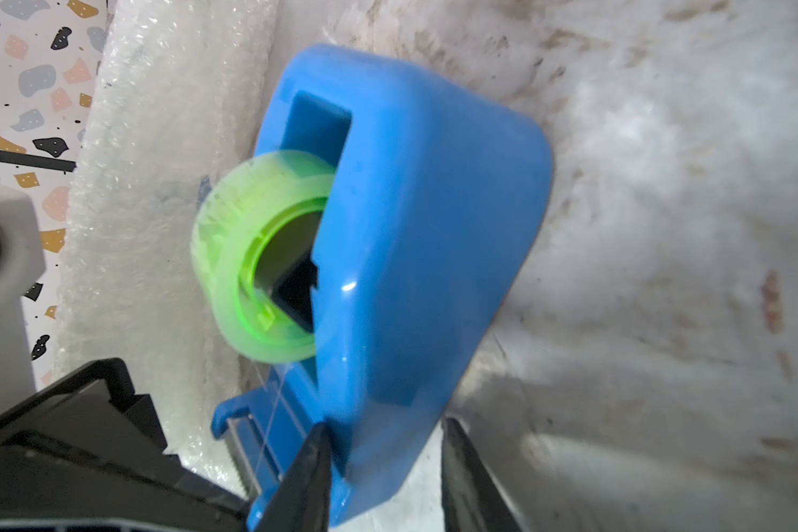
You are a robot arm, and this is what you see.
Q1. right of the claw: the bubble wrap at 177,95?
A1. nope

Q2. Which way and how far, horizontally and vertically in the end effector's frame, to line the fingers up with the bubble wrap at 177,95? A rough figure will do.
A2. left: 10 centimetres and up: 7 centimetres

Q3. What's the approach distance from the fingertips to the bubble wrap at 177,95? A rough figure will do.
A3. 12 centimetres

